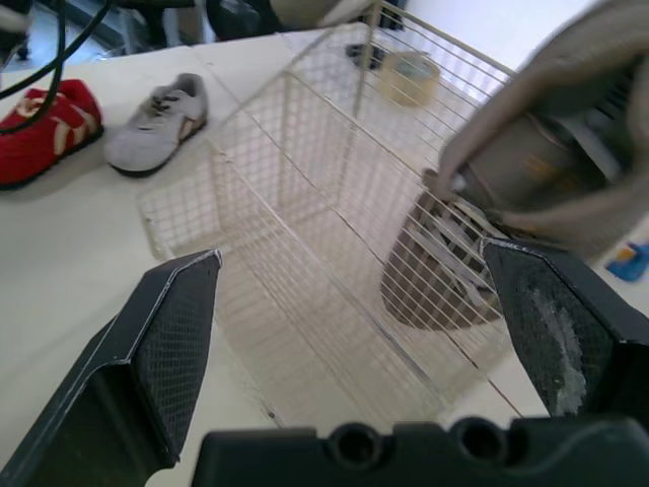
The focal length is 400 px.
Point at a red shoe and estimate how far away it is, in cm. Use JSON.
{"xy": [71, 126], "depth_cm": 43.9}
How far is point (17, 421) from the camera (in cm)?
28.5
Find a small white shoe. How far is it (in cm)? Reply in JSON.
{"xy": [172, 114], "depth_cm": 47.1}
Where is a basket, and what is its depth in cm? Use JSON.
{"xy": [330, 352], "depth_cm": 36.0}
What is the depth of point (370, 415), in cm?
32.8
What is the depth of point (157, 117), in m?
0.47
